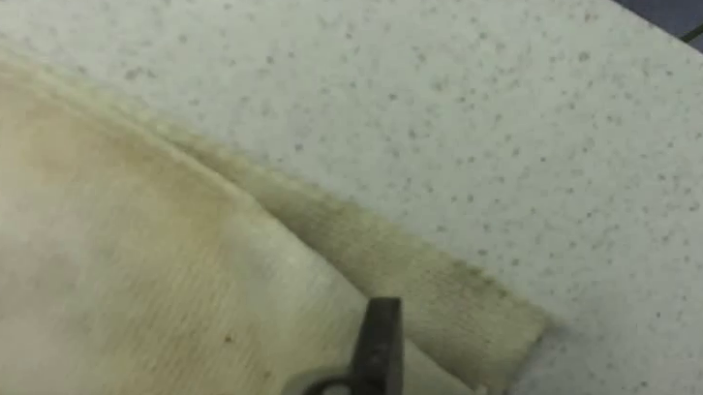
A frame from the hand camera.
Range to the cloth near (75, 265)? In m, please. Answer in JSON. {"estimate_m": 0.185}
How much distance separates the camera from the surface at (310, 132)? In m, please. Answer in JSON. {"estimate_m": 0.189}
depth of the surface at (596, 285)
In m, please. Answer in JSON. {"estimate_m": 0.204}
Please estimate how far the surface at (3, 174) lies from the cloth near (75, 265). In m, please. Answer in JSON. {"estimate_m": 0.026}
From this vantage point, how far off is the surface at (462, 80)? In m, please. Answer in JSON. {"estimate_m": 0.192}
